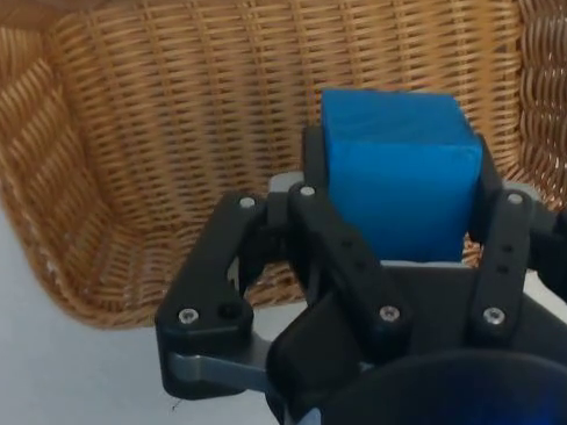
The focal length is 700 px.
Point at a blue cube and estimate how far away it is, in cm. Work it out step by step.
Location: (403, 150)
Edge pixels: (330, 176), (478, 176)
Size in the image = 478 - 330 = 148 px
Actual size ≈ 4.1 cm
Distance = focal length · actual size / size in the image = 700 · 4.1 / 148 = 19.4 cm
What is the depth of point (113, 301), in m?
0.39
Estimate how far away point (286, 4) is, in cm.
35.0
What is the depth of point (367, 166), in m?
0.20
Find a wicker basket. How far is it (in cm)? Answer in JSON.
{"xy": [127, 96], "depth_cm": 37.2}
